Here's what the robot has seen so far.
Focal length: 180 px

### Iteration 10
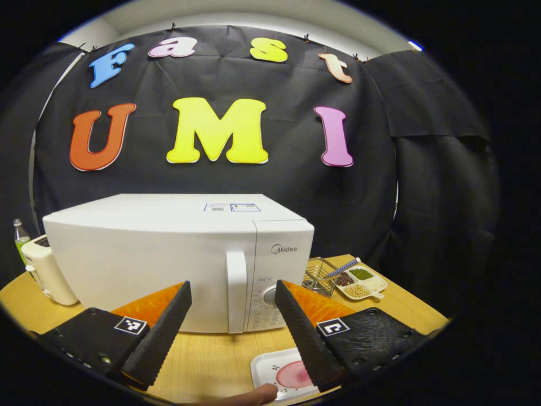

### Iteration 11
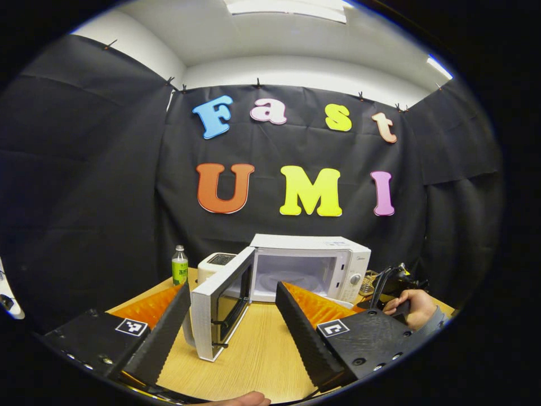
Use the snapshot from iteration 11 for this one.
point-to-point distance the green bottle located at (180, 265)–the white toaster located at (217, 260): 5.4 in

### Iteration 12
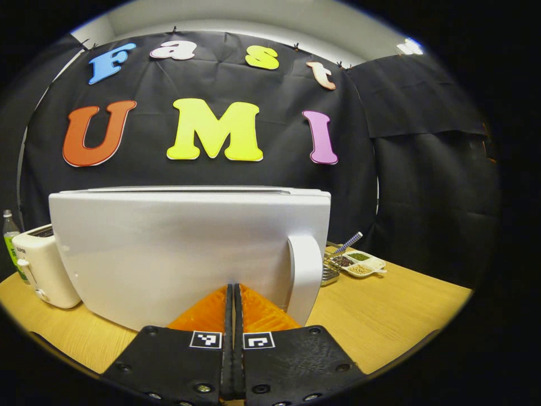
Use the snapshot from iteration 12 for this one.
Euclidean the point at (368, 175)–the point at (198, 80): 38.5 in
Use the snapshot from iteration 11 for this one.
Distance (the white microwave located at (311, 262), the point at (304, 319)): 25.6 in
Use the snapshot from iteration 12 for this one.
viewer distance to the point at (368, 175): 35.0 in
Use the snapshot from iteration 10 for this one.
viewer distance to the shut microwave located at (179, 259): 6.7 in
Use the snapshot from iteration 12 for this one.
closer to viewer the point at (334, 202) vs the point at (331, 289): the point at (331, 289)
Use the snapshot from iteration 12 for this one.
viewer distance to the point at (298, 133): 27.6 in
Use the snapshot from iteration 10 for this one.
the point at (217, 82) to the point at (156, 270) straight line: 28.3 in
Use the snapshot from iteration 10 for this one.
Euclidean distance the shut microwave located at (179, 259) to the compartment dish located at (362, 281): 17.7 in
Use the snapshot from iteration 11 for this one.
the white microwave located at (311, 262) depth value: 27.0 in
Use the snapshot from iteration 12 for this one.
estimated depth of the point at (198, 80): 21.1 in
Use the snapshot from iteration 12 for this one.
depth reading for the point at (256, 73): 25.1 in
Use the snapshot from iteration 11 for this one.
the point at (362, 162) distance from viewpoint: 38.1 in
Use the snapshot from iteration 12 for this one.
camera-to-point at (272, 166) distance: 25.9 in
